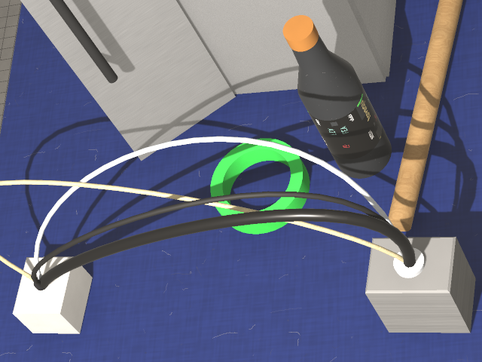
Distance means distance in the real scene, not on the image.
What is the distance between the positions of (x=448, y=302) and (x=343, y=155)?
8.70 inches

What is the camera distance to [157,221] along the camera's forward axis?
1.716 m

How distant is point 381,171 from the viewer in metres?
1.652

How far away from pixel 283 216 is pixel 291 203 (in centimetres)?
26.3

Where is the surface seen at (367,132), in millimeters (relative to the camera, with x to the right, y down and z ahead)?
(128, -49, 1598)

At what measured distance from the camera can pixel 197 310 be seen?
5.387ft

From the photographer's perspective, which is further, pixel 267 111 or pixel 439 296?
pixel 267 111

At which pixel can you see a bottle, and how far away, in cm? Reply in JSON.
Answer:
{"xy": [337, 102], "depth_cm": 154.1}

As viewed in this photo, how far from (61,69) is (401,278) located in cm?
58.2

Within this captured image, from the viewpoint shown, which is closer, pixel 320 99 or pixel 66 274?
pixel 320 99

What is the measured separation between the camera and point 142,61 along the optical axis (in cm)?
165.3

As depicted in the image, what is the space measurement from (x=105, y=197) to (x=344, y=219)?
17.80 inches

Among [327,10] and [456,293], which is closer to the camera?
[456,293]

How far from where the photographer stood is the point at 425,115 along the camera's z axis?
5.376ft

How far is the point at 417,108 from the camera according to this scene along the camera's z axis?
64.81 inches

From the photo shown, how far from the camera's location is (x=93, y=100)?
1833 mm

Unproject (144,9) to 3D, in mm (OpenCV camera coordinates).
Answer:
(-98, -173, 1603)

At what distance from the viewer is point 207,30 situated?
5.463 feet
